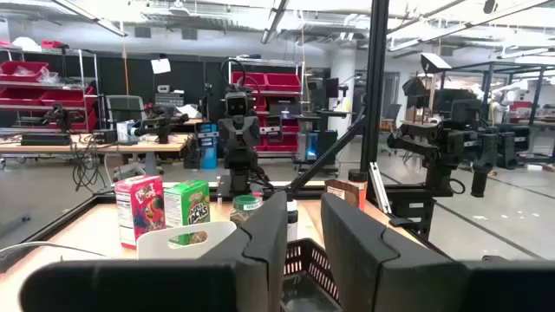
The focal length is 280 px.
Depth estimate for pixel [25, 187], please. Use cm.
321.5 centimetres

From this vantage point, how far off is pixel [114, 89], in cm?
410.3 centimetres

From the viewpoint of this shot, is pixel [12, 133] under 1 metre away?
no

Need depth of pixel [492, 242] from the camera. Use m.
2.251 metres

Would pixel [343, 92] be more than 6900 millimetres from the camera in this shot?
no

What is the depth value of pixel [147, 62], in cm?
417.6 centimetres

